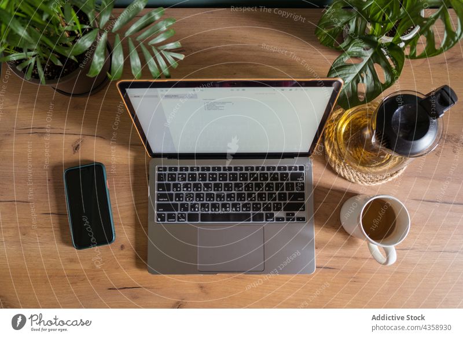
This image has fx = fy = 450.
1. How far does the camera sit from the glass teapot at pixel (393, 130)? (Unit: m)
0.652 meters
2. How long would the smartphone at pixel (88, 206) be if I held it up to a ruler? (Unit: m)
0.143 meters
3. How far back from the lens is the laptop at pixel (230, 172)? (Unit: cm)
77.9 centimeters
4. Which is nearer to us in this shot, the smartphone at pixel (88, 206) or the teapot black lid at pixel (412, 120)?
The teapot black lid
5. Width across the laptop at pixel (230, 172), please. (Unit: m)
0.330 meters
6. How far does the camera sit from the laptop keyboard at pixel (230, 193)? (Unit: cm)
77.4 centimeters
